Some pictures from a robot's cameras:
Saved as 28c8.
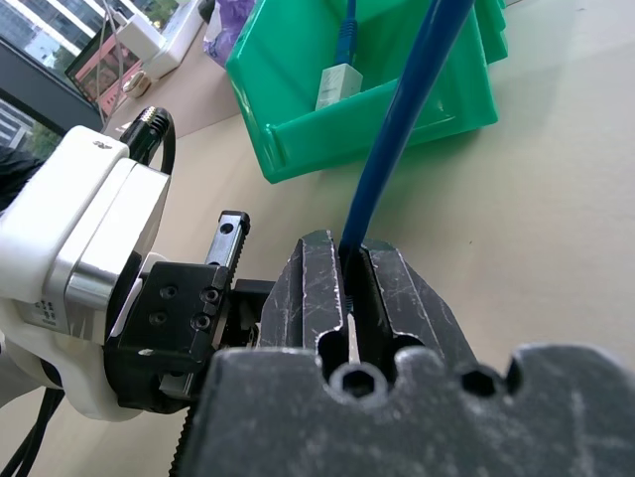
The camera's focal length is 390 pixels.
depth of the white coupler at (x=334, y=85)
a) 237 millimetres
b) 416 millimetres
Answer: a) 237 millimetres
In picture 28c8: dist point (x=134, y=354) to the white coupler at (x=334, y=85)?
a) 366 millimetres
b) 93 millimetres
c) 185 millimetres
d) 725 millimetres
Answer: c) 185 millimetres
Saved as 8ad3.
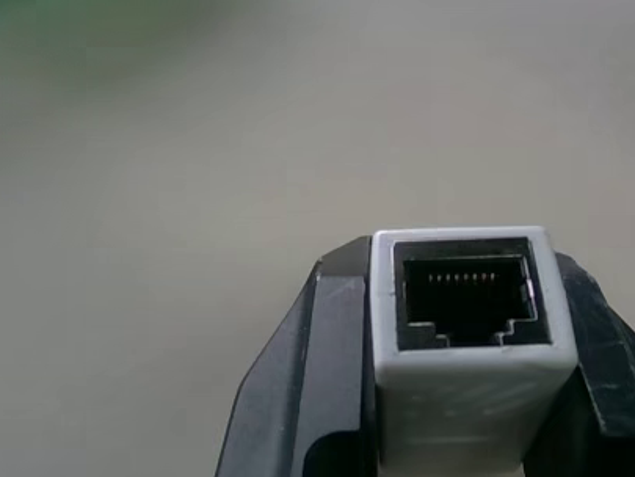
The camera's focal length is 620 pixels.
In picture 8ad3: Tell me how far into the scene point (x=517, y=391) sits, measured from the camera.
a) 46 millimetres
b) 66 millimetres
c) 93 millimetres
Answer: b) 66 millimetres
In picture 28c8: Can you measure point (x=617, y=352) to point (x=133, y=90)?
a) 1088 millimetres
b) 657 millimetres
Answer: b) 657 millimetres
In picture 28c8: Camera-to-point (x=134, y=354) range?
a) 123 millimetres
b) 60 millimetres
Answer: a) 123 millimetres
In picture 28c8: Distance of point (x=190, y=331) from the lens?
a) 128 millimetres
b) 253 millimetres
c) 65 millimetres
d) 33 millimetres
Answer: a) 128 millimetres
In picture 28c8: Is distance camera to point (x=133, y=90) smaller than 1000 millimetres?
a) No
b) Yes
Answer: b) Yes
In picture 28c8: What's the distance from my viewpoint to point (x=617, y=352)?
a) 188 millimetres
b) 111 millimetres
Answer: b) 111 millimetres
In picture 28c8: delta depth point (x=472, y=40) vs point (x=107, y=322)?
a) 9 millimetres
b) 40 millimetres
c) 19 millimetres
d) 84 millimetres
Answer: b) 40 millimetres
